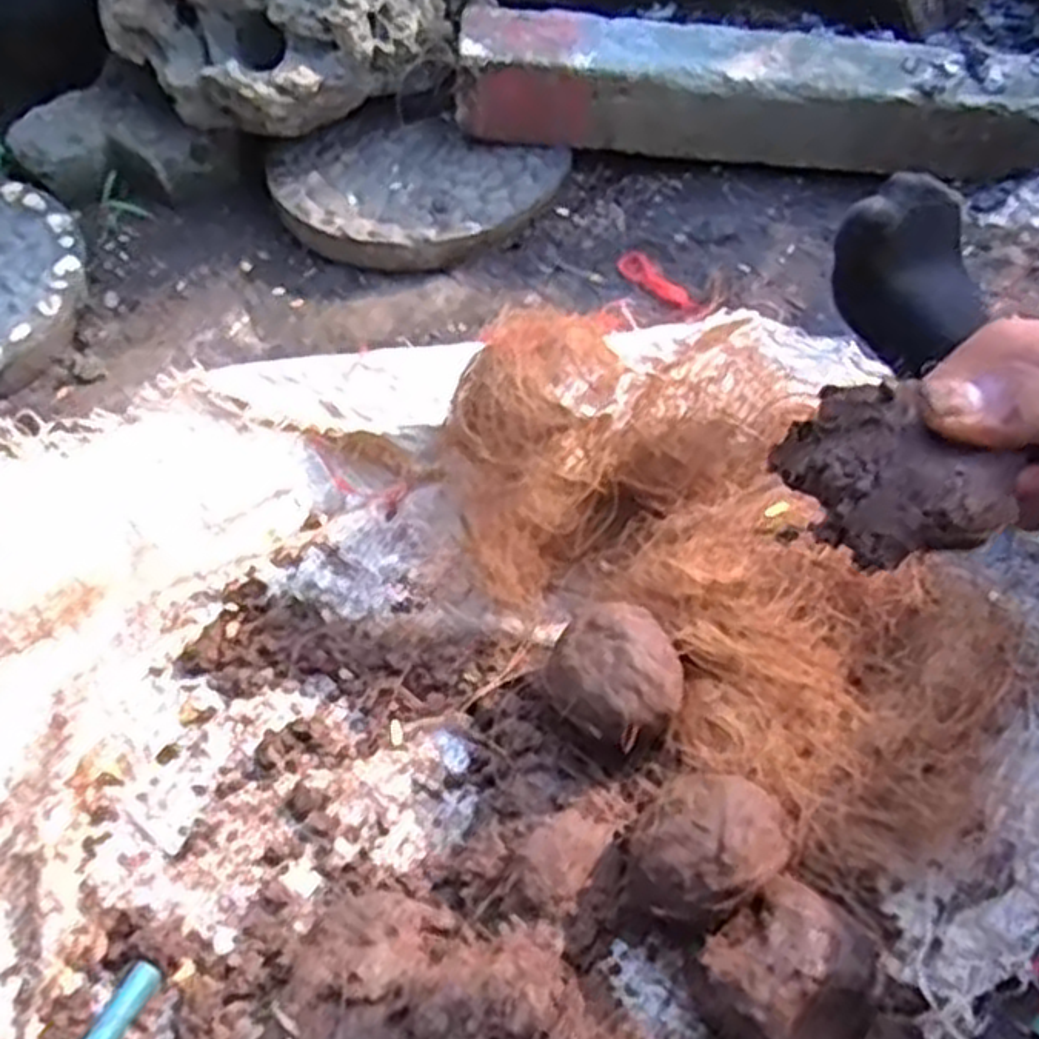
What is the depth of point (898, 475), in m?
0.300
